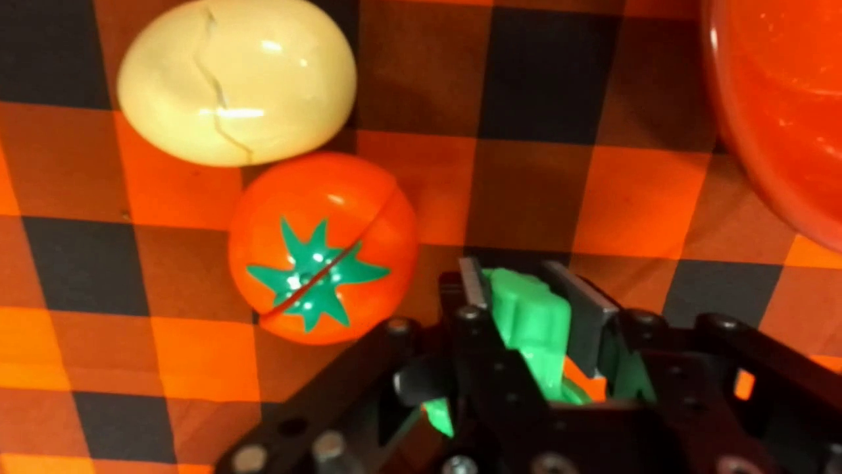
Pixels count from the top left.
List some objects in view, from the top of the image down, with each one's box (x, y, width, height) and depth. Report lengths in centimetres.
- red plastic bowl: [702, 0, 140, 251], 15.2 cm
- cream toy egg: [117, 0, 240, 167], 11.8 cm
- red toy tomato: [229, 153, 189, 191], 13.3 cm

